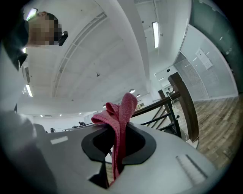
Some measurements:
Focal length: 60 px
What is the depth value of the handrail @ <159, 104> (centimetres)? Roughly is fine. 64 centimetres
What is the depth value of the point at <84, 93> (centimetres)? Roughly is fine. 401 centimetres
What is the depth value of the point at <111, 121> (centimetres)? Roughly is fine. 9 centimetres
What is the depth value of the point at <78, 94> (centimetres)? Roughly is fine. 370 centimetres
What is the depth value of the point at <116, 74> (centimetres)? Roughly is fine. 351 centimetres
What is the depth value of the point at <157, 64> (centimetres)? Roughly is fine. 263 centimetres
